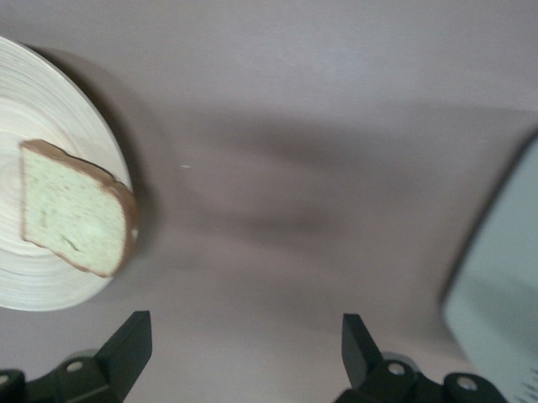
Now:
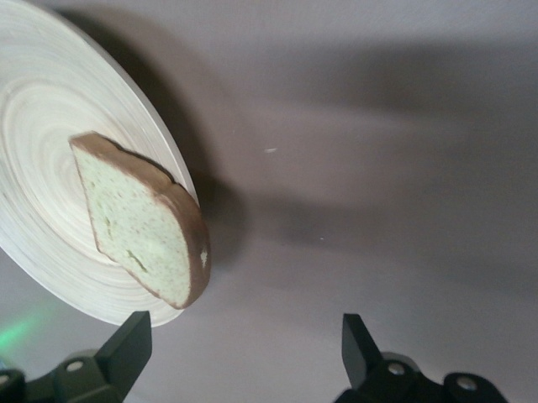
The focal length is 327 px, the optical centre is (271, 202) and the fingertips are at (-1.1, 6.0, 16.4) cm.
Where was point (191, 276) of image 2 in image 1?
[124, 247]
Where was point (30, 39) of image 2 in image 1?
[4, 66]
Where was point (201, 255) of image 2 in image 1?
[133, 232]
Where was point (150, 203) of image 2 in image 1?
[98, 193]
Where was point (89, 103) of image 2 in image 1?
[45, 118]
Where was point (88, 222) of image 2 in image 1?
[15, 216]
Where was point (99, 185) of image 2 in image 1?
[44, 181]
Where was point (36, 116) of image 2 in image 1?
out of view
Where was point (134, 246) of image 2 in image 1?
[72, 229]
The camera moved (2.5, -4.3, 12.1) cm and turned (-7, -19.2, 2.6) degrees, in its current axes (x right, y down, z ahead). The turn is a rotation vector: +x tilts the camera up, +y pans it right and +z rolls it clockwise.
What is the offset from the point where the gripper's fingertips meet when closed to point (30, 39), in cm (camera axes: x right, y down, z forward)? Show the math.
Match in image 1: (4, 66)
Lens distortion: small
Without the rotation = (4, 66) rotated by (7, 19.2, -2.6) degrees = (138, 56)
Disparity in x = 138 - 30 = 108 px
Pixels from centre = 138 - 271 = -133 px
Depth = (focal length * move right - pixels from centre * move ahead) / disparity = (327 * 2.5 - (-133) * 12.1) / 108 = (817.5 - (-1609.3)) / 108 = 2426.8 / 108 = 22.5 cm
Right of the camera ~ -16.8 cm
Down from the camera ~ -11.4 cm
From the fingertips = (right, down, depth) - fingertips = (-16.8, -11.4, 22.5) - (-1.1, 6.0, 16.4) = (-15.7, -17.4, 6.1) cm
Would the fingertips close on that exact spot? no
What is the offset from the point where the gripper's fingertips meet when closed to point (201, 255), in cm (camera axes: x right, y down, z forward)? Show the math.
Match in image 1: (133, 232)
Lens distortion: small
Without the rotation = (133, 232) rotated by (7, 19.2, -2.6) degrees = (251, 194)
Disparity in y = 194 - 255 = -61 px
Pixels from centre = 194 - 202 = -8 px
Depth = (focal length * move down - pixels from centre * move ahead) / disparity = (327 * (-4.3) - (-8) * 12.1) / (-61) = (-1406.1 - (-96.8)) / (-61) = -1309.3 / (-61) = 21.5 cm
Right of the camera = (x - centre x) * depth / focal length = (201 - 271) * 21.5 / 327 = -4.6 cm
Down from the camera = (y - centre y) * depth / focal length = (255 - 202) * 21.5 / 327 = 3.5 cm
From the fingertips = (right, down, depth) - fingertips = (-4.6, 3.5, 21.5) - (-1.1, 6.0, 16.4) = (-3.5, -2.5, 5.1) cm
Would the fingertips close on that exact spot? no
